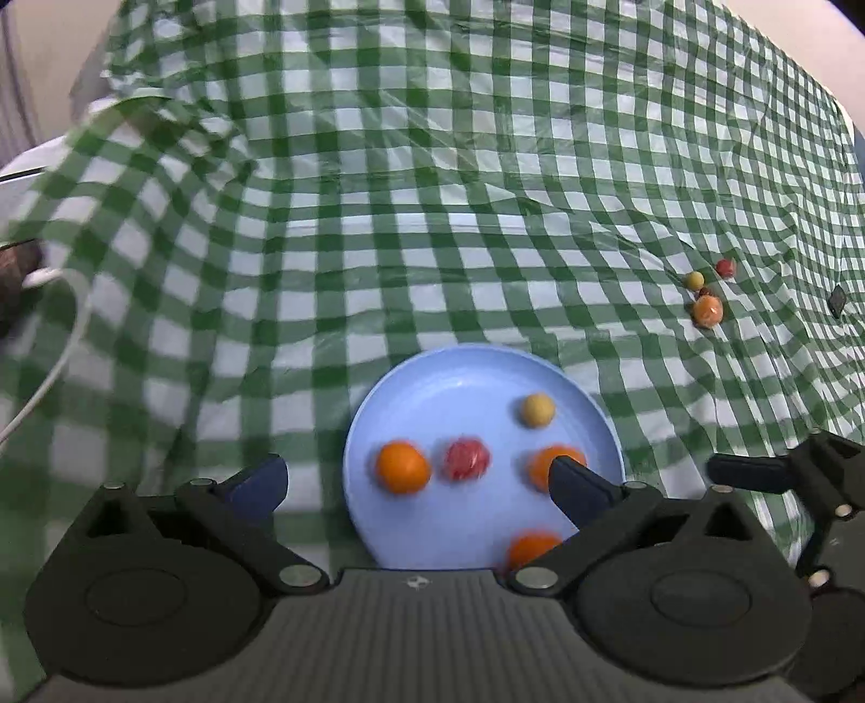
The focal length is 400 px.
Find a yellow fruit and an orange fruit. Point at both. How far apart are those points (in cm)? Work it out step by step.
Yellow fruit: at (539, 409), depth ≈ 29.7 cm
Orange fruit: at (404, 472), depth ≈ 24.7 cm
Gap across the image ≈ 10.7 cm
Depth gap = 29.7 - 24.7 = 5.0 cm
Distance = √(gap across the image² + depth gap²) = √(10.7² + 5.0²) = 11.8 cm
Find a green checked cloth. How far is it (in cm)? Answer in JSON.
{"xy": [313, 196], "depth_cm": 46.1}
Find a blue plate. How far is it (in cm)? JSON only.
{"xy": [439, 396], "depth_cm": 31.0}
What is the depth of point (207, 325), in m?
0.302
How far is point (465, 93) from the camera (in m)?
0.450
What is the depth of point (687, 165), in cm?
51.4
